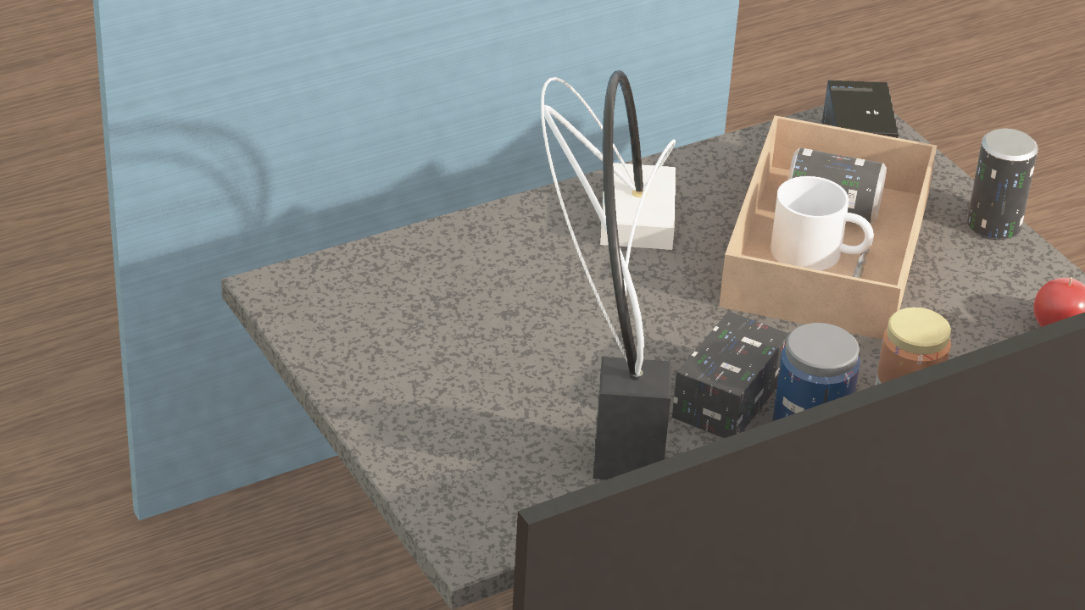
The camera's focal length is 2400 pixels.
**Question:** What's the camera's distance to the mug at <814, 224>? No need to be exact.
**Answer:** 277 centimeters

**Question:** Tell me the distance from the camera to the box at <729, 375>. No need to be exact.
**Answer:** 255 centimeters

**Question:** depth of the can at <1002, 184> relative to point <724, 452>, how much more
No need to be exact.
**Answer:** 61 centimeters

